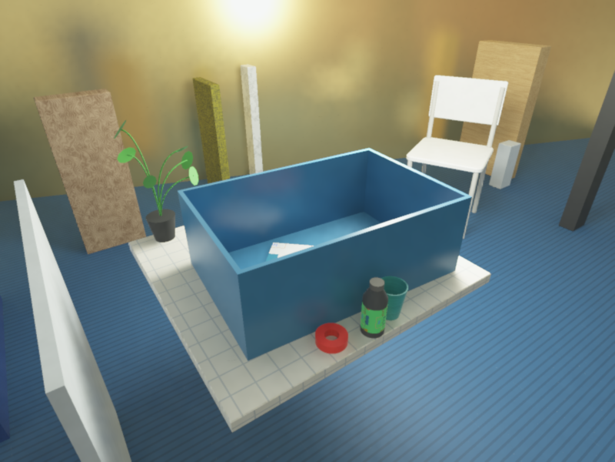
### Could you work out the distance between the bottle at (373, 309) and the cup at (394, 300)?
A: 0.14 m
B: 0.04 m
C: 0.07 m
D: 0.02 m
C

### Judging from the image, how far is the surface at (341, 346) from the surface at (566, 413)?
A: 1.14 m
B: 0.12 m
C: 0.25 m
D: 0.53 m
A

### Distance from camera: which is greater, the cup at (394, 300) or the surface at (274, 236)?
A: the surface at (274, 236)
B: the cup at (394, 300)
A

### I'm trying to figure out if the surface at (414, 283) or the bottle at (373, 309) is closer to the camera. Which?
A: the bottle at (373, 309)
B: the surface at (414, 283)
A

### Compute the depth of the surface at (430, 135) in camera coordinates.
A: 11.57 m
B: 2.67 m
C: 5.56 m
B

